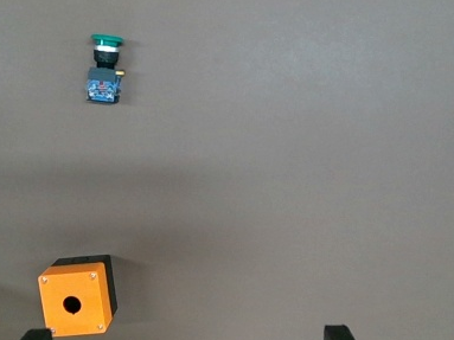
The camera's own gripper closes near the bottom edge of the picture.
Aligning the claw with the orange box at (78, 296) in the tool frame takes 0.152 metres to the left and 0.135 metres down.
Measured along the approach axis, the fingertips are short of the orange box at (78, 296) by 0.364 metres.
